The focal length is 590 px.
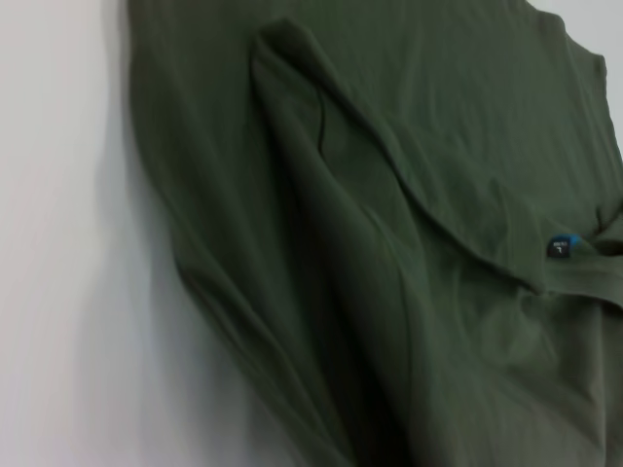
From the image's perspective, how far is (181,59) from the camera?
21.9 centimetres

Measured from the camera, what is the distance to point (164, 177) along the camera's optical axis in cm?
20.5

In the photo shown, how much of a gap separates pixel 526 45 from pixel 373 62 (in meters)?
0.22

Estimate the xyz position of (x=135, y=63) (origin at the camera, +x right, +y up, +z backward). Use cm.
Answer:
(-5.9, 6.1, -20.9)

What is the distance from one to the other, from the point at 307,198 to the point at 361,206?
0.096ft

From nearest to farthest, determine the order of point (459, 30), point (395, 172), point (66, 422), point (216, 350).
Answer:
point (66, 422)
point (216, 350)
point (395, 172)
point (459, 30)

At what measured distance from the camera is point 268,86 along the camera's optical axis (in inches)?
9.78

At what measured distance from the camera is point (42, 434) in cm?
15.9

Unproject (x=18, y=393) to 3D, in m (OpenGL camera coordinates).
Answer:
(-0.076, -0.041, -0.158)

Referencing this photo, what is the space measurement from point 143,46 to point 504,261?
20.1 cm

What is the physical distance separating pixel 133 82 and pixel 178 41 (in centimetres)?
2.7

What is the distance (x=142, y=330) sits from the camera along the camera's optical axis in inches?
7.36

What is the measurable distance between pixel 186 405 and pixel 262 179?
0.09 m

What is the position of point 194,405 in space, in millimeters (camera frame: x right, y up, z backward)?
(-36, -54, -193)

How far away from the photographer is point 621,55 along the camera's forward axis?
0.67 meters

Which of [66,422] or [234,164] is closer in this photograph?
[66,422]

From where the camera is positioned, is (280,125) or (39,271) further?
(280,125)

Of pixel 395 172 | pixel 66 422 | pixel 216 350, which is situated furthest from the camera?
pixel 395 172

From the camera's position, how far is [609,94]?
0.60 m

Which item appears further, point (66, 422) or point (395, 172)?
point (395, 172)

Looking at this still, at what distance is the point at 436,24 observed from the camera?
380 millimetres

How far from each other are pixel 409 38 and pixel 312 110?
0.13 meters

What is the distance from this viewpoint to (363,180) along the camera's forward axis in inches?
10.41
